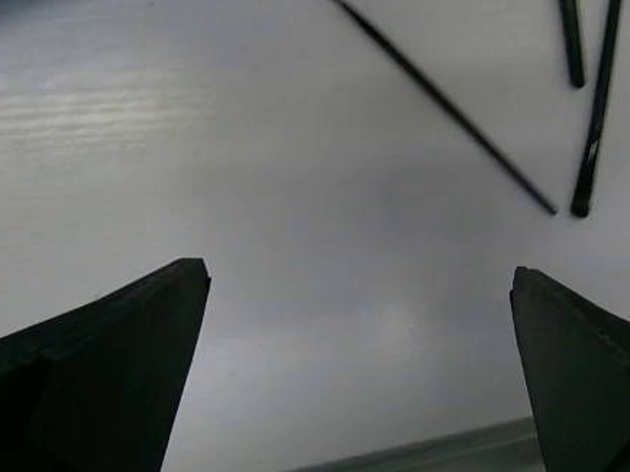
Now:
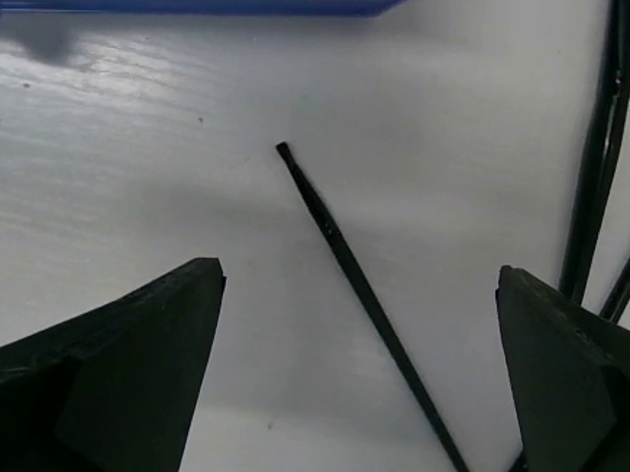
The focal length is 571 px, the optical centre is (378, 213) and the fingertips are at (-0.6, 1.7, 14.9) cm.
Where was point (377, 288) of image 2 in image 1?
[431, 75]
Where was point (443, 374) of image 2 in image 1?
[502, 127]
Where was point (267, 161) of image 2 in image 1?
[321, 3]
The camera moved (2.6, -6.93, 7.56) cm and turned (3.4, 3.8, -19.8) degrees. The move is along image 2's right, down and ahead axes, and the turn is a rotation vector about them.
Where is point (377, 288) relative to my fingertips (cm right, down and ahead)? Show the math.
In image 1: (431, 75)
Lens distortion: small
Corrected for the turn = (431, 75) rotated by (-3.4, -3.8, 19.8) degrees = (430, 130)
Shift in y = 130 - 288 = -158 px
Pixels from centre = 130 - 213 = -83 px
Depth = (focal length * move down - pixels from centre * move ahead) / shift = (571 * (-6.93) - (-83) * 7.56) / (-158) = (-3957.03 - (-627.48)) / (-158) = -3329.55 / (-158) = 21.1 cm
Right of the camera = (x - centre x) * depth / focal length = (377 - 378) * 21.1 / 571 = 0.0 cm
Down from the camera = (y - centre y) * depth / focal length = (288 - 213) * 21.1 / 571 = 2.8 cm
From the fingertips = (right, down, depth) - fingertips = (0.0, 2.8, 21.1) - (-0.6, 1.7, 14.9) = (0.6, 1.1, 6.2) cm
If I closed now, would that point be between the fingertips? no
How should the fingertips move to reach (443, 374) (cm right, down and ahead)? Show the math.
In image 1: (502, 127)
Lens distortion: small
Corrected for the turn = (502, 127) rotated by (-3.4, -3.8, 19.8) degrees = (479, 201)
Shift in y = 201 - 374 = -173 px
Pixels from centre = 201 - 213 = -12 px
Depth = (focal length * move down - pixels from centre * move ahead) / shift = (571 * (-6.93) - (-12) * 7.56) / (-173) = (-3957.03 - (-90.72)) / (-173) = -3866.31 / (-173) = 22.3 cm
Right of the camera = (x - centre x) * depth / focal length = (443 - 378) * 22.3 / 571 = 2.5 cm
Down from the camera = (y - centre y) * depth / focal length = (374 - 213) * 22.3 / 571 = 6.3 cm
From the fingertips = (right, down, depth) - fingertips = (2.5, 6.3, 22.3) - (-0.6, 1.7, 14.9) = (3.1, 4.6, 7.4) cm
If I closed now, would that point be between the fingertips? no
